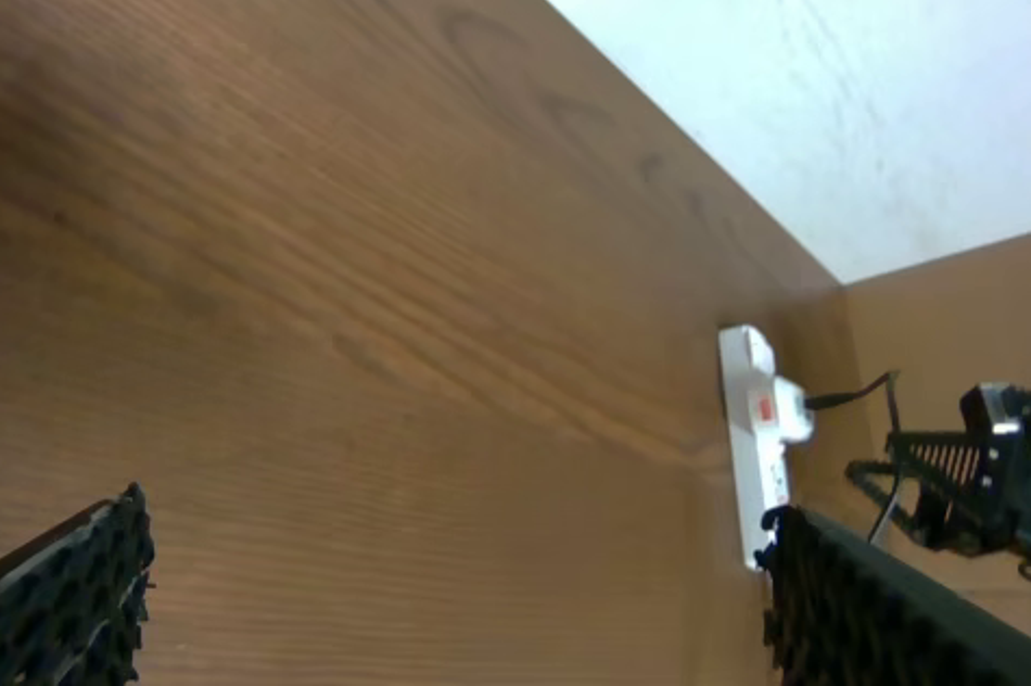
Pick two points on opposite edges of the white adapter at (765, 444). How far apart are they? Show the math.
Actual span: about 6.1 cm
Edges: (732, 448), (805, 440)
Apparent span = sqrt((805 - 732)^2 + (448 - 440)^2) = 73 px
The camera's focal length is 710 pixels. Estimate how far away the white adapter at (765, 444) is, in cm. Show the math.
Distance = focal length * actual span / apparent span = 710 * 6.1 / 73 = 59.3 cm
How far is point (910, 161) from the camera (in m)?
0.779
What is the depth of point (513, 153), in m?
0.479
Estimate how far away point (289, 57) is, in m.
0.349
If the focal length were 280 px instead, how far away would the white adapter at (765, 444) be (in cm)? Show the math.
Distance = focal length * actual span / apparent span = 280 * 6.1 / 73 = 23.4 cm
